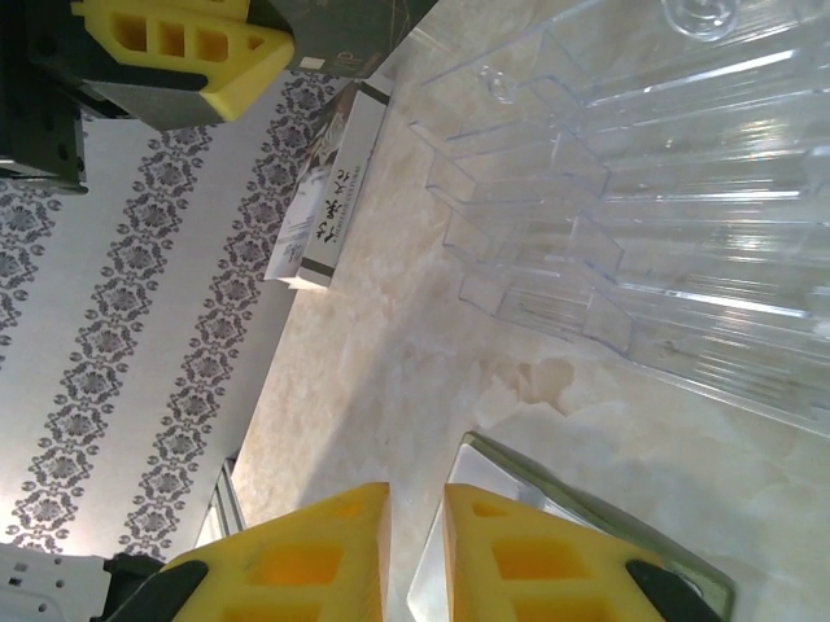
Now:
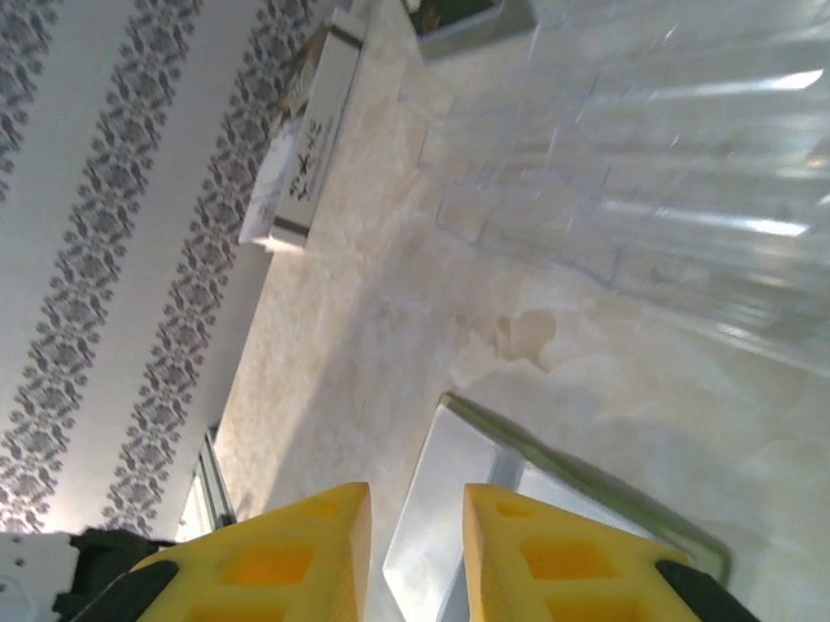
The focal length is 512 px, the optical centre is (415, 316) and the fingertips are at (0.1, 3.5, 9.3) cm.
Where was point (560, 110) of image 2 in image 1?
[578, 204]
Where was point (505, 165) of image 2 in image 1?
[524, 246]
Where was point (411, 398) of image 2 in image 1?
[435, 436]
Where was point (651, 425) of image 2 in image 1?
[662, 467]
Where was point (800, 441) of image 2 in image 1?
[795, 485]
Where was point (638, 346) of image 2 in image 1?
[651, 395]
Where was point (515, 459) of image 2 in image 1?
[536, 495]
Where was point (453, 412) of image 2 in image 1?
[476, 450]
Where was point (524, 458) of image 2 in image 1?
[544, 495]
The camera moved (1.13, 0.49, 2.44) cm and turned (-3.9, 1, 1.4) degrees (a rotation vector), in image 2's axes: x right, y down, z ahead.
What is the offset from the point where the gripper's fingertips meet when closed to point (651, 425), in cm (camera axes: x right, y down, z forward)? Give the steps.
In image 1: (662, 467)
Lens distortion: small
Corrected for the turn = (662, 467) rotated by (3.9, -1, -1.4) degrees = (650, 423)
Parallax in y = 423 − 425 = -2 px, too small to triangulate
Depth ≈ 17.5 cm
Right of the camera ≈ 8.2 cm
Down from the camera ≈ 3.8 cm
From the fingertips = (right, down, depth) − fingertips = (8.2, 3.8, 17.5) − (0.1, 3.5, 9.3) = (8.1, 0.3, 8.2) cm
Between the fingers? no
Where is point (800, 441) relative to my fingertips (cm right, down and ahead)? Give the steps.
In image 1: (795, 485)
Lens distortion: small
Corrected for the turn = (795, 485) rotated by (3.9, -1, -1.4) degrees = (778, 436)
Parallax in x = 778 − 800 = -22 px
Pixels from centre = 778 − 415 = 363 px
Depth = (focal length × move right − pixels from centre × move ahead) ÷ parallax = (512 × 1.13 − 363 × 2.44) ÷ (-22) = (578.56 − 885.72) ÷ (-22) = -307.16 ÷ (-22) = 14.0 cm
Right of the camera ≈ 10.7 cm
Down from the camera ≈ 3.5 cm
From the fingertips = (right, down, depth) − fingertips = (10.7, 3.5, 14.0) − (0.1, 3.5, 9.3) = (10.6, 0.0, 4.7) cm
Between the fingers? no
